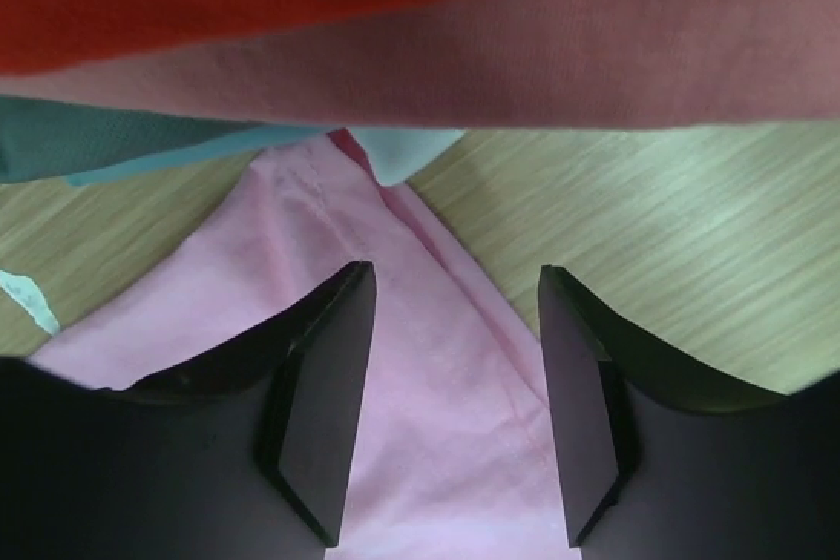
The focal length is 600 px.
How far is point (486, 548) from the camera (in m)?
0.224
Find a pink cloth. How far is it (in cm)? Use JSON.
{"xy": [561, 49], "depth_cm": 7.8}
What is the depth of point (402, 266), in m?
0.192
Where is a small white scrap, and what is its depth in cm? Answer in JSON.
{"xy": [23, 290], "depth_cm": 19.4}
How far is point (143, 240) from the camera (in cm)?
18.9
